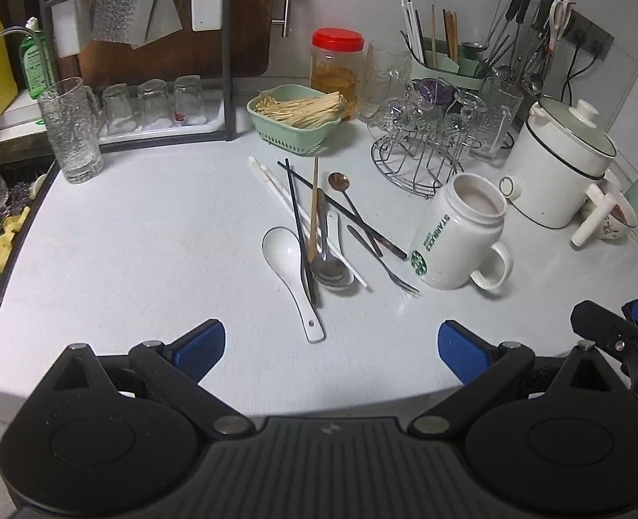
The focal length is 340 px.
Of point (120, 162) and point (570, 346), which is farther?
point (120, 162)

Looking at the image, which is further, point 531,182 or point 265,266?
point 531,182

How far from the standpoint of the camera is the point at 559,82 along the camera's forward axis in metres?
0.628

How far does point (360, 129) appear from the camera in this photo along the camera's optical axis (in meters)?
0.596

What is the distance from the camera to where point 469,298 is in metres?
0.397

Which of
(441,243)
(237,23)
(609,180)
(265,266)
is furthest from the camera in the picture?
(609,180)

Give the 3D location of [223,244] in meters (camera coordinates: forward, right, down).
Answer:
(0.403, -0.116, -0.018)

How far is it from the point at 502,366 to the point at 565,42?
0.891 meters

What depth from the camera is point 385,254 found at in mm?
424

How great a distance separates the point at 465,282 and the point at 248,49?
495mm

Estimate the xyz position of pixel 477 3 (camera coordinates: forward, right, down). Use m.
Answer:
(0.490, 0.318, -0.517)

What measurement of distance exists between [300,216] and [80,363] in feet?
1.209

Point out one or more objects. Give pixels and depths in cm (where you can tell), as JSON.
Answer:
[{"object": "green basket", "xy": [295, 117], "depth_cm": 49.5}, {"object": "small fork", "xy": [383, 260], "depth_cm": 41.8}, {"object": "glass rack", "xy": [419, 150]}, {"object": "white pot", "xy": [560, 163], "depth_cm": 40.5}, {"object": "steel spoon", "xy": [328, 268], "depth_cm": 39.3}, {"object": "red-lidded jar", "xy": [336, 67], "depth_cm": 52.1}]

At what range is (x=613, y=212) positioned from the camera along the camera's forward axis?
485mm

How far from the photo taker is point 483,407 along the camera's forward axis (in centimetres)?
6.6

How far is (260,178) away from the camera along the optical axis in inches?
18.95

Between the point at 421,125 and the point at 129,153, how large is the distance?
0.488 metres

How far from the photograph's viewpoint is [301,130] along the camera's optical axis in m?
0.463
